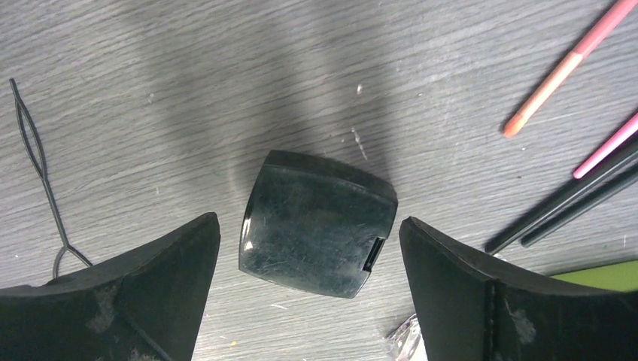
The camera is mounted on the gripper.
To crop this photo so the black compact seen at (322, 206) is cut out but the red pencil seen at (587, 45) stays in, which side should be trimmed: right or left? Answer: left
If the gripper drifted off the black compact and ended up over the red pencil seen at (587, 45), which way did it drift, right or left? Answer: right
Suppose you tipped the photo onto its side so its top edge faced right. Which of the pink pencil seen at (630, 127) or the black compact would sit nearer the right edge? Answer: the pink pencil
